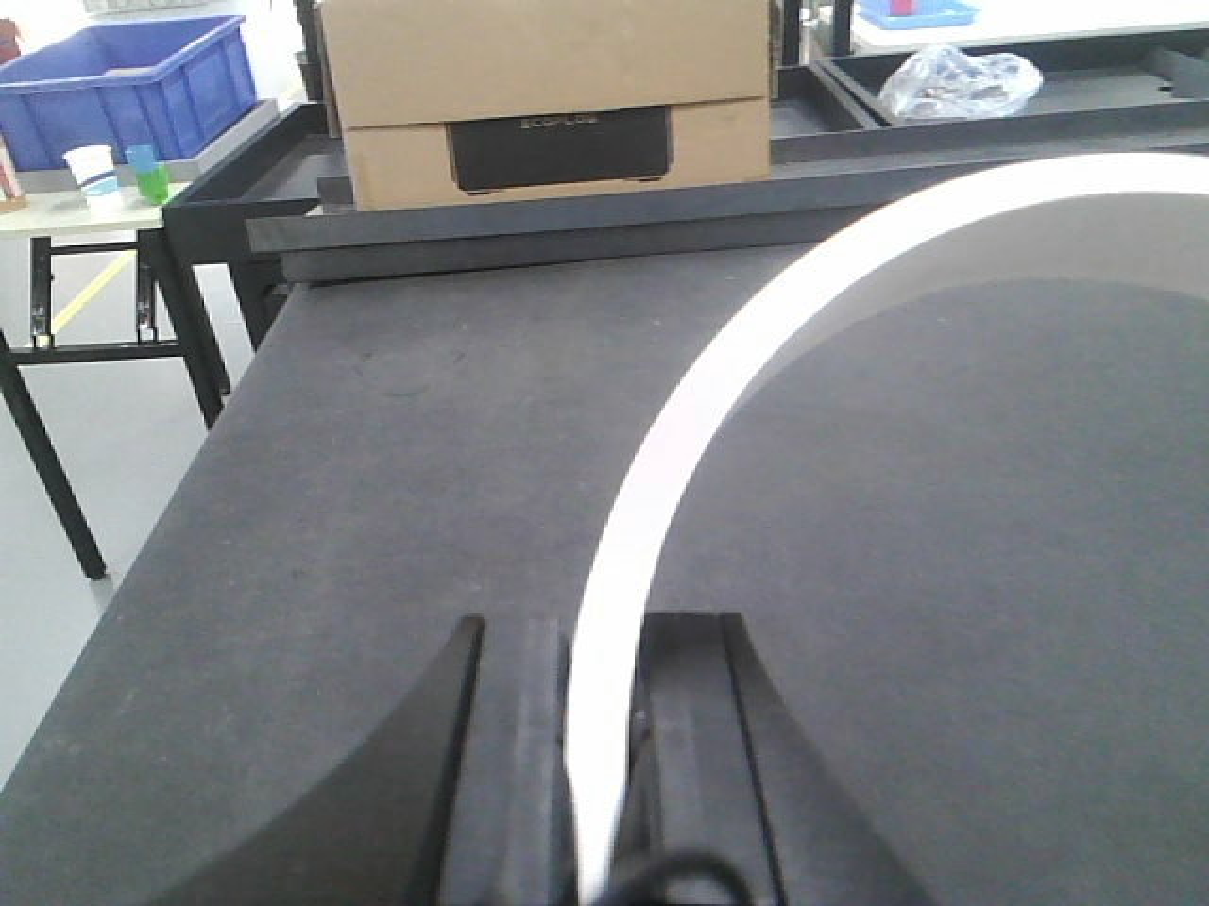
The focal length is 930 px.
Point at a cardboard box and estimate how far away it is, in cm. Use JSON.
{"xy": [546, 78], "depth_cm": 99.8}
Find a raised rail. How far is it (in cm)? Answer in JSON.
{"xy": [567, 236], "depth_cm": 106.3}
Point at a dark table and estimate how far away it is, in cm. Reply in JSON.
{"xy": [378, 493], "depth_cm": 71.7}
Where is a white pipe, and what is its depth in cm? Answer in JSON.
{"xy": [754, 340], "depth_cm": 11.9}
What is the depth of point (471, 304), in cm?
100.4
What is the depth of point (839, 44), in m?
2.00
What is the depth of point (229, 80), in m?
1.84
